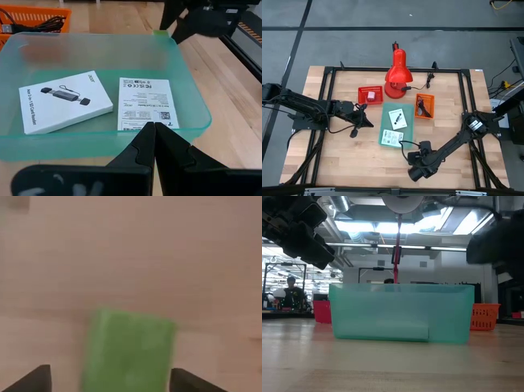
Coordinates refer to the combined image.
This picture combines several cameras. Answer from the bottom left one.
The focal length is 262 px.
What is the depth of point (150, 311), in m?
0.131
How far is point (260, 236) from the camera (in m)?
0.134
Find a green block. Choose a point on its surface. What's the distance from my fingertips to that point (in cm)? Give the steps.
Where the fingertips would meet: at (121, 378), depth ≈ 10.9 cm
Green block: at (126, 359), depth ≈ 10.4 cm
Ahead = object depth - fingertip depth = 10.4 - 10.9 = -0.5 cm
Right of the fingertips ≈ 0.2 cm
Down from the fingertips ≈ -0.8 cm
Total distance = sqrt(ahead^2 + right^2 + down^2) = sqrt((-0.5)^2 + 0.2^2 + (-0.8)^2) = 1.0 cm
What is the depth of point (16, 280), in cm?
12.3
